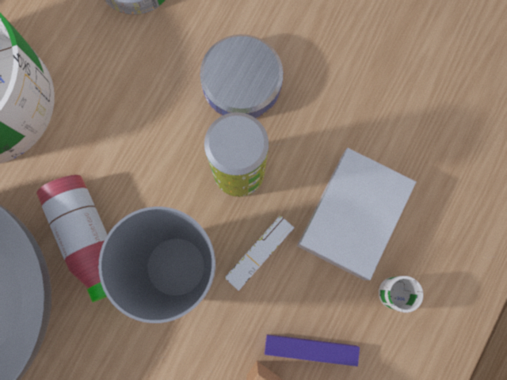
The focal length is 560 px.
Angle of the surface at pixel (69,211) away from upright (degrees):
80
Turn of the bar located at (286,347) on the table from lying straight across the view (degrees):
7
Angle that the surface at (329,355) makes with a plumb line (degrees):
90
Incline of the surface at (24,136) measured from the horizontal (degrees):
88
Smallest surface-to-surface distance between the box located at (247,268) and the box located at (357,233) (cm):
1.1
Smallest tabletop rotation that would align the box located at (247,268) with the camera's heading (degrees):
38
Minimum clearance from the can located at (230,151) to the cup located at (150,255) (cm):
4.4
